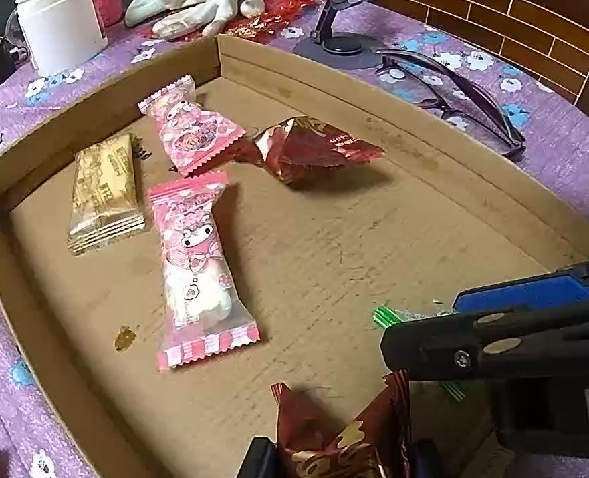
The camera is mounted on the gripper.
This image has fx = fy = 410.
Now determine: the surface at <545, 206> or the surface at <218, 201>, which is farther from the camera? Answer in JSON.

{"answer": "surface at <218, 201>"}

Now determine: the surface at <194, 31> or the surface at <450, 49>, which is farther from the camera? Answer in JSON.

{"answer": "surface at <194, 31>"}

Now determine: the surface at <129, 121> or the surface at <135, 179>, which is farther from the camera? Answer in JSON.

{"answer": "surface at <129, 121>"}

